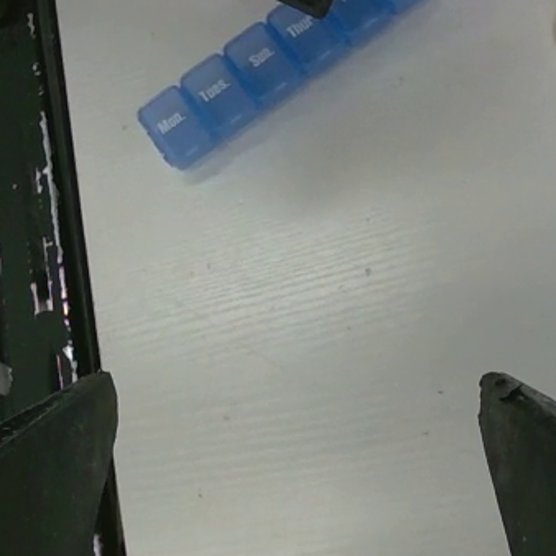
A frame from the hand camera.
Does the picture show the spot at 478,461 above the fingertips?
no
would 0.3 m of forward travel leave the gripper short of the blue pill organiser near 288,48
no
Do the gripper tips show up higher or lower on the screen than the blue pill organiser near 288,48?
lower
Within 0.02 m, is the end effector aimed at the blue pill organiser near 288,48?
no
